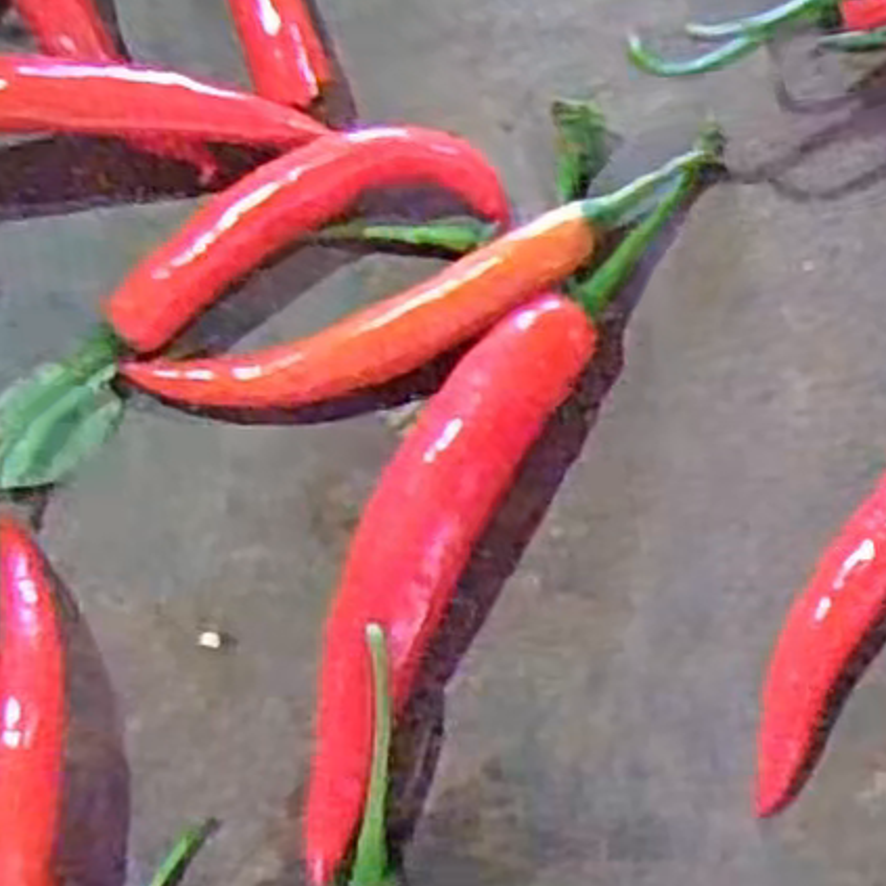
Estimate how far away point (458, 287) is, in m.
0.367
